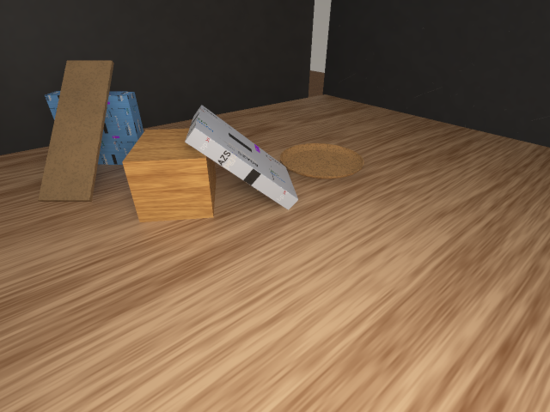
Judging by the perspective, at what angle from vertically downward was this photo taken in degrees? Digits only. 58
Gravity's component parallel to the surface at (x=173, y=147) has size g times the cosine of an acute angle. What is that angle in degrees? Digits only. 90
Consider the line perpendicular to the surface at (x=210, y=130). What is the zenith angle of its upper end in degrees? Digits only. 40
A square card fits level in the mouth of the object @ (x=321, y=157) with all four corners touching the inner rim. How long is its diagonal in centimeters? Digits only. 15.1
